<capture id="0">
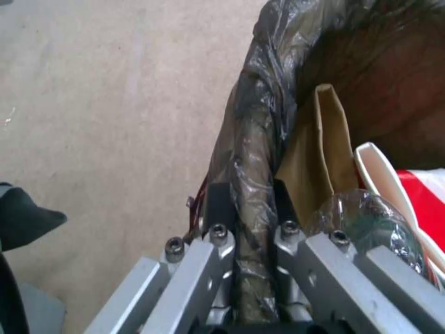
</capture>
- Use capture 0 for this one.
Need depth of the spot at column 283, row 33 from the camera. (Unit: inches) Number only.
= 5.8
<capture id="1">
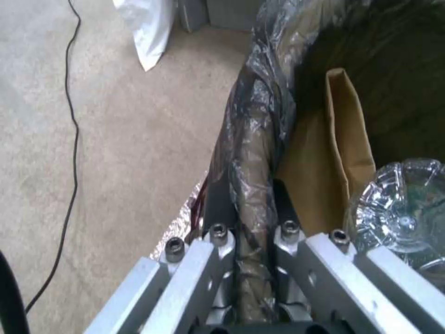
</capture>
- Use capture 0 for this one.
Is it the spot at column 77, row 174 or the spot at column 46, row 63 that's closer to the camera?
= spot at column 77, row 174
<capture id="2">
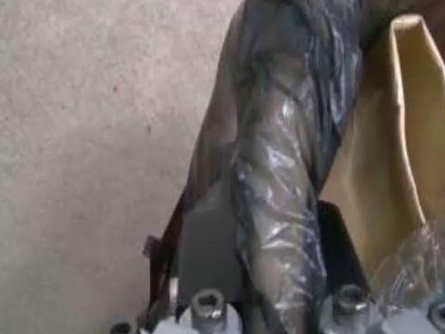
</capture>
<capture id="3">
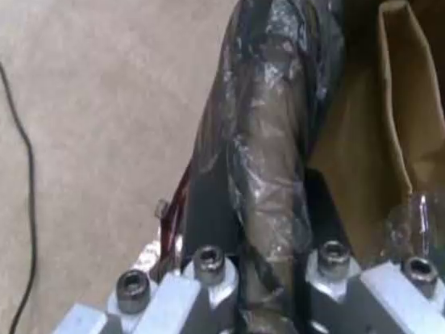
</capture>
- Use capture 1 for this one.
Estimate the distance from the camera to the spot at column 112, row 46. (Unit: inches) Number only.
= 33.9
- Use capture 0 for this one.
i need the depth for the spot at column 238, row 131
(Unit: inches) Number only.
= 5.1
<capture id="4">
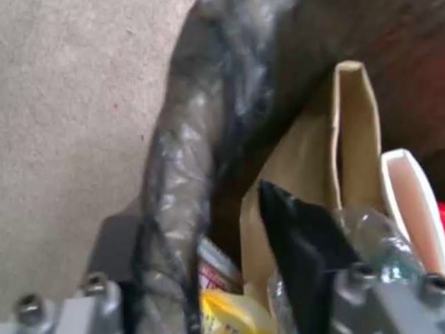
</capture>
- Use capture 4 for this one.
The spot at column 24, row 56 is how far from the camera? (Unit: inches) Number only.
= 12.9
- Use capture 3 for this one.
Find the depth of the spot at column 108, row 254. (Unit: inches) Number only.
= 21.4
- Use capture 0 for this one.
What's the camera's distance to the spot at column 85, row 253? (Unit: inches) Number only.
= 19.8
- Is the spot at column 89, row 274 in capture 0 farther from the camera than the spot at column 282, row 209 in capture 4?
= Yes
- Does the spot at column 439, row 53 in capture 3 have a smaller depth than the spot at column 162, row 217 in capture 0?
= Yes
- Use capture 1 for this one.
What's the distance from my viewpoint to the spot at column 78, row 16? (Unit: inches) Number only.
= 38.2
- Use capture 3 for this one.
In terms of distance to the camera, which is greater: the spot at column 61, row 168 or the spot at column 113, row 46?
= spot at column 113, row 46
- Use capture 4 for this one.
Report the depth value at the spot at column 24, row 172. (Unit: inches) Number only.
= 12.4
